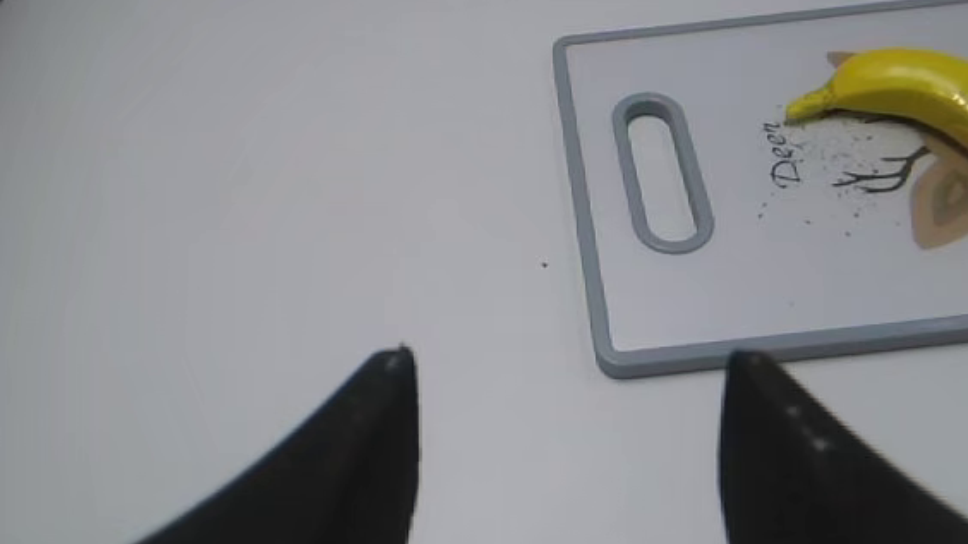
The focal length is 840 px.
[request] On which side, left or right, of the fingers is the banana?
[reply] Right
[request] Determine if the end effector, advanced 600 millimetres along its pointing direction, would still be short of the board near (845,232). Write 1 for yes and 0 for no.
[reply] 0
[request] Quick check: fingertips to the banana, along the approach axis, how far, in mm?
[reply] About 316 millimetres
[request] Tell me whether the board is left or right of the end effector.
[reply] Right
